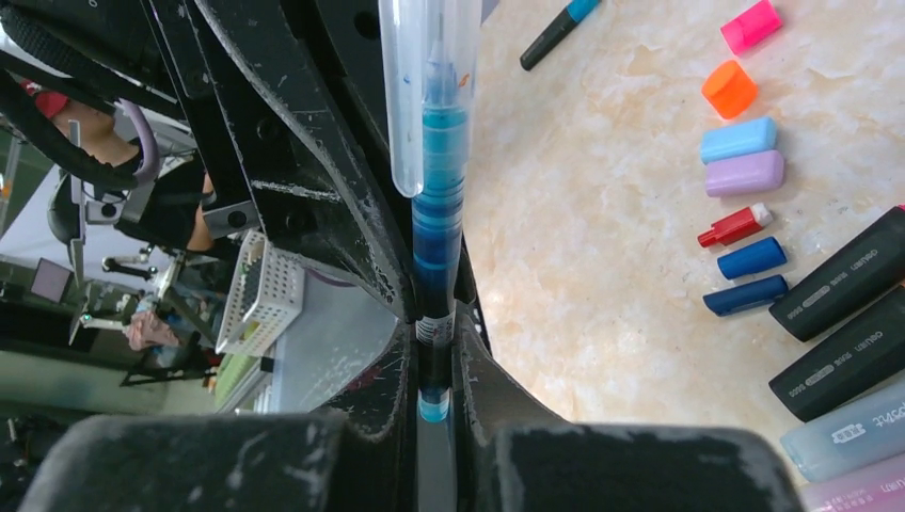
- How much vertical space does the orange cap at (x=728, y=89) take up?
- 31 mm
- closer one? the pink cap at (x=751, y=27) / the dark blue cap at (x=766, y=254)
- the dark blue cap
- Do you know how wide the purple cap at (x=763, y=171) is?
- 23 mm
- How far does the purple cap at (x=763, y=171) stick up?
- 20 mm
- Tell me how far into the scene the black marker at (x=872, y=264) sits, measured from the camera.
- 214 mm
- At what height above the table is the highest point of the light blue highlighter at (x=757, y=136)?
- 20 mm
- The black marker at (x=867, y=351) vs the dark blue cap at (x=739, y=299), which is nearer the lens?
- the black marker
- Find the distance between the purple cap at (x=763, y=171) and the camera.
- 265 mm
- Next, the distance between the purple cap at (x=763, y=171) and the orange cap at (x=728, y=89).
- 64 mm
